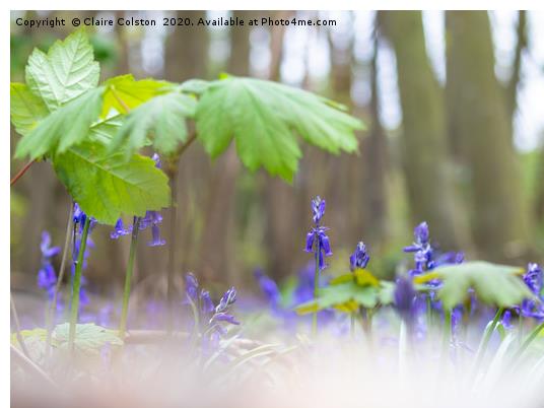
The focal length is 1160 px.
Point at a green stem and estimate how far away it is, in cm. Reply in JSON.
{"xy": [58, 283], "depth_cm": 77.2}
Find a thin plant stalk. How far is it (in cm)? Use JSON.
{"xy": [171, 242], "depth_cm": 73.4}
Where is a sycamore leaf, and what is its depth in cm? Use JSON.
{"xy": [269, 122], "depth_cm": 67.5}
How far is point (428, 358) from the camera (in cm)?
80.2
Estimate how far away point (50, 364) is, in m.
0.779
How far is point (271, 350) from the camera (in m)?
0.786
